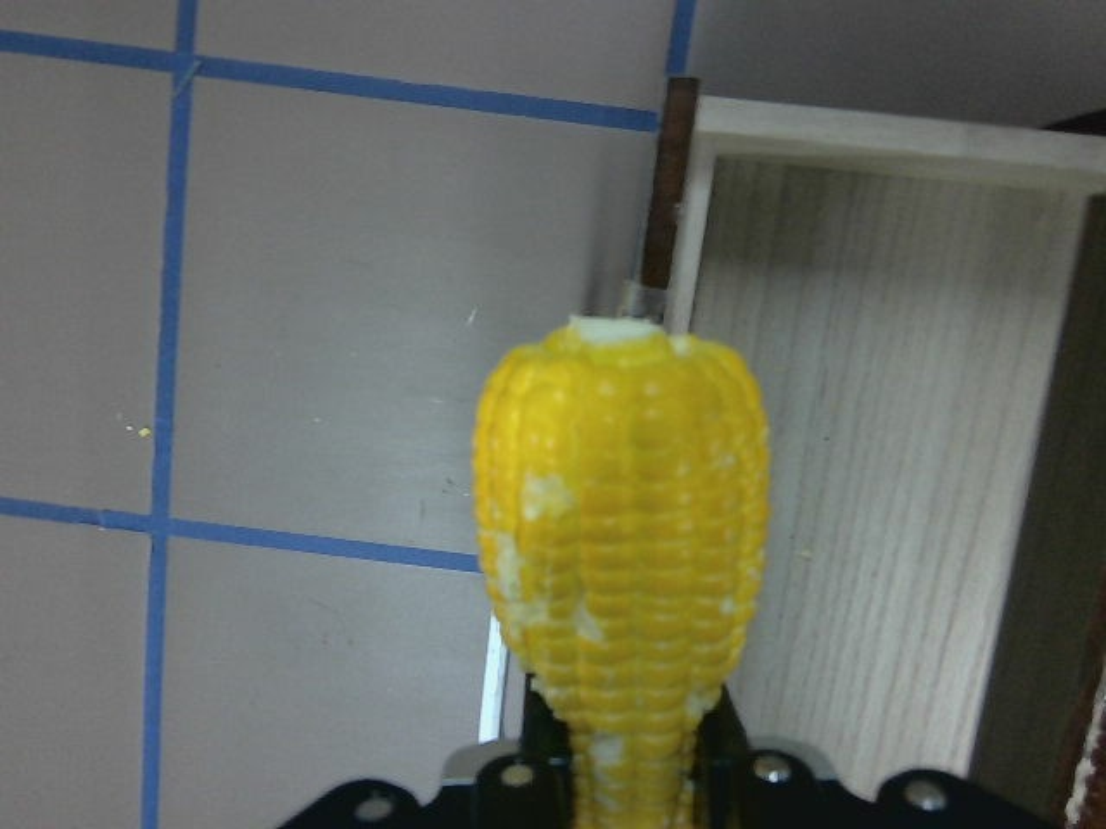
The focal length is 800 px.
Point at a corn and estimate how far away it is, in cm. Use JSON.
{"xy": [622, 553], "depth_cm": 11.9}
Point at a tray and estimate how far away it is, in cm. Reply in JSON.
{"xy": [882, 468], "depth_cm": 32.3}
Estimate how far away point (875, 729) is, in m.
0.342
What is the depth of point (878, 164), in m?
0.274
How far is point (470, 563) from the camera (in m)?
0.443
